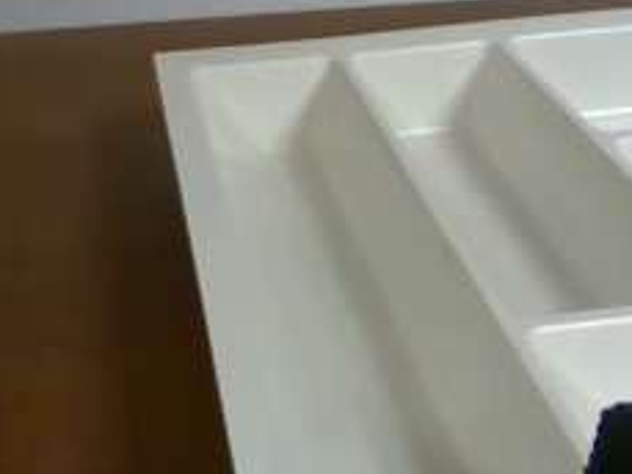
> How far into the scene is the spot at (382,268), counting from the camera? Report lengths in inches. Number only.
15.3
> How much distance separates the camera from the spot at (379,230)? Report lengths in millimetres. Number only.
397
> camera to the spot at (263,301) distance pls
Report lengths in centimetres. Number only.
37.8
